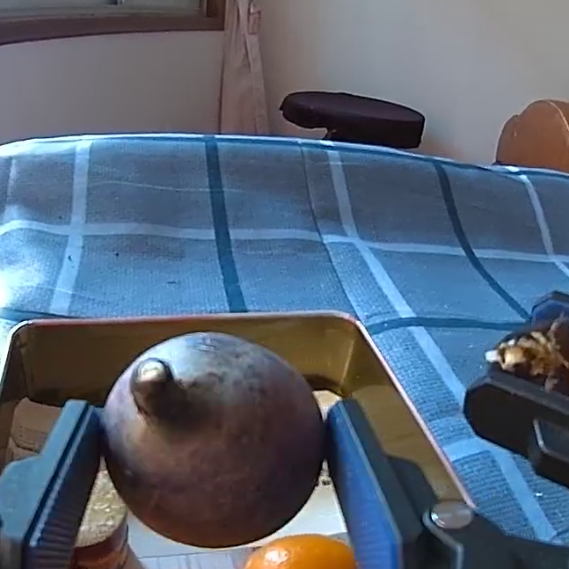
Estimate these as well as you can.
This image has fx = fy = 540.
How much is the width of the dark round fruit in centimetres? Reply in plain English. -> It's about 4.6 centimeters across.
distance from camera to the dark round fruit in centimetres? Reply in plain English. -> Maybe 10.0 centimeters.
